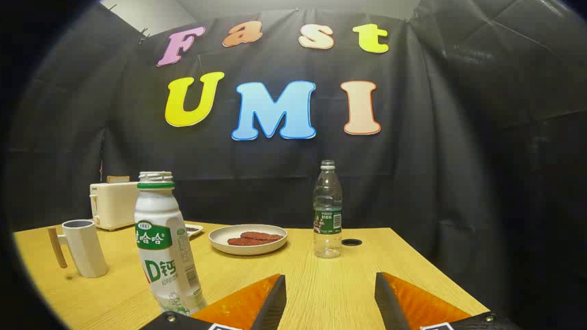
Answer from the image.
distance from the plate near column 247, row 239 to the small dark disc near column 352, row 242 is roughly 10.8 in
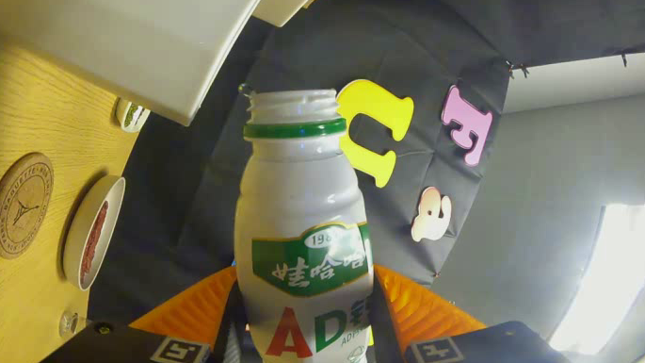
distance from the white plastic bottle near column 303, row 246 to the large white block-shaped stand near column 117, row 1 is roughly 4.6 in
